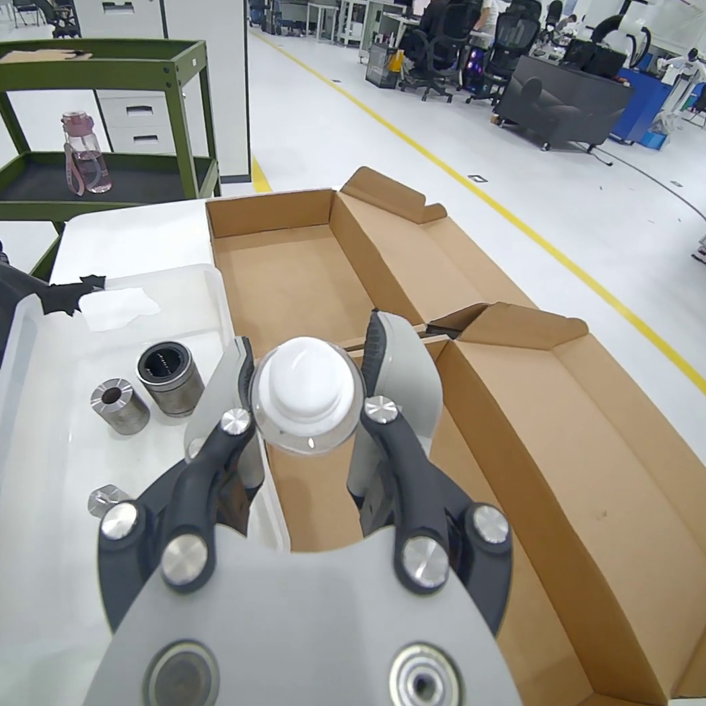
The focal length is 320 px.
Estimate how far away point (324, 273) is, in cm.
50.1
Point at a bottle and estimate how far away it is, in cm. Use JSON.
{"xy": [83, 160], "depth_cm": 89.8}
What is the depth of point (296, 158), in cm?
215.9
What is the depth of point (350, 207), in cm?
51.3
